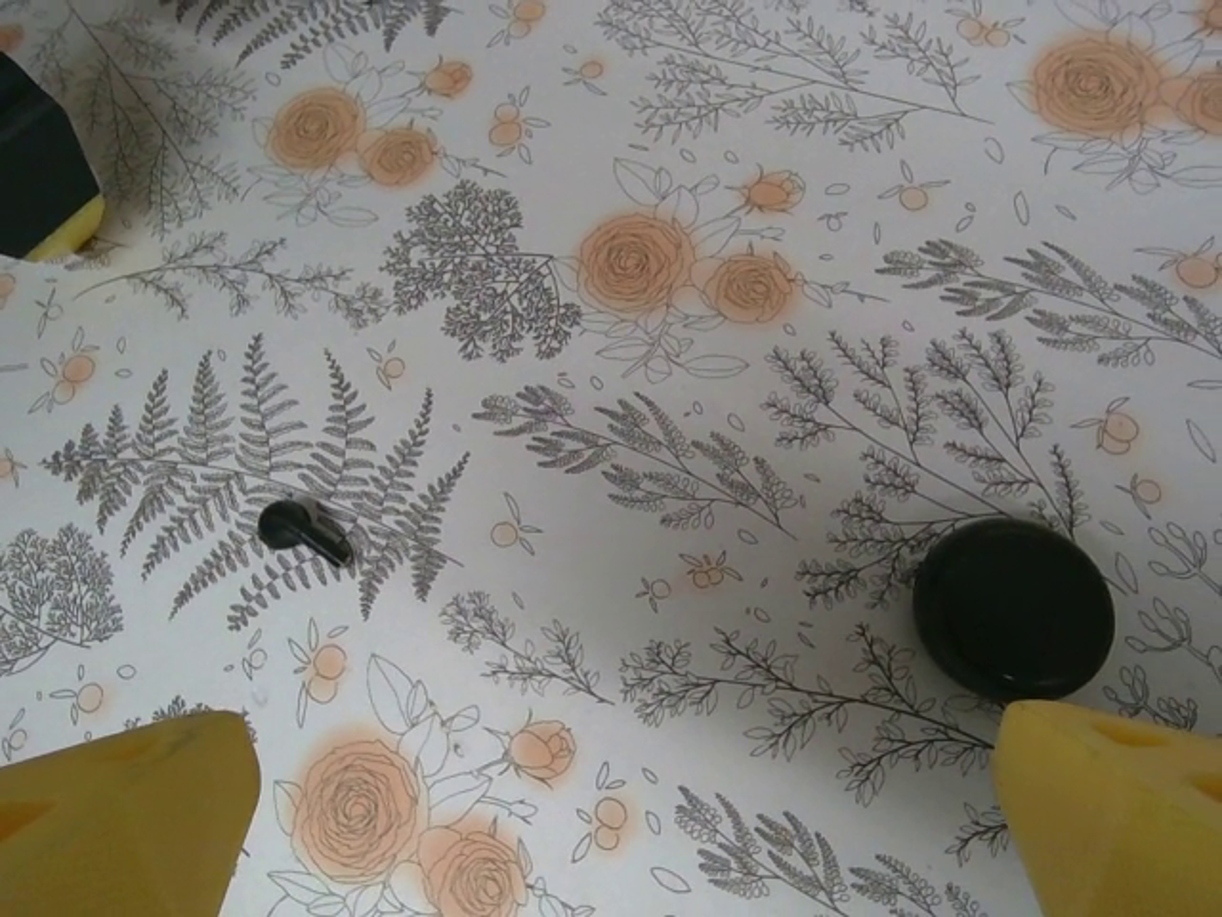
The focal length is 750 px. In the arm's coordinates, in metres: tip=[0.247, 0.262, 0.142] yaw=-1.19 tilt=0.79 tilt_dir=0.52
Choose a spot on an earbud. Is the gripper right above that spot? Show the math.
Earbud: pixel (287, 526)
Spot straight below the gripper: (684, 733)
Offset right in the picture ~ -0.122 m
Offset up in the picture ~ 0.063 m
Picture right, in the arm's axes = (cos(yaw), sin(yaw)) = (cos(-1.19), sin(-1.19)) = (0.372, -0.928)
Picture up, in the arm's axes = (-sin(yaw), cos(yaw)) = (0.928, 0.372)
Move = offset right * picture right + offset up * picture up = -0.122 * (0.372, -0.928) + 0.063 * (0.928, 0.372) = (0.013, 0.137) m
New position = tip + move = (0.247, 0.262) + (0.013, 0.137) = (0.260, 0.399) m
Length of the move = sqrt(0.013**2 + 0.137**2) = 0.138 m
Lined up (within 0.02 m)? 0.138 >= 0.02, so no
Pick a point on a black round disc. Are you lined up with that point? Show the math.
Black round disc: pixel (1012, 602)
Spot straight below the gripper: (684, 733)
Offset right in the picture ~ 0.089 m
Offset up in the picture ~ 0.031 m
Picture right, in the arm's axes = (cos(yaw), sin(yaw)) = (cos(-1.19), sin(-1.19)) = (0.372, -0.928)
Picture up, in the arm's axes = (-sin(yaw), cos(yaw)) = (0.928, 0.372)
Move = offset right * picture right + offset up * picture up = 0.089 * (0.372, -0.928) + 0.031 * (0.928, 0.372) = (0.062, -0.071) m
New position = tip + move = (0.247, 0.262) + (0.062, -0.071) = (0.309, 0.191) m
Length of the move = sqrt(0.062**2 + (-0.071)**2) = 0.094 m
Lined up (within 0.02 m)? 0.094 >= 0.02, so no
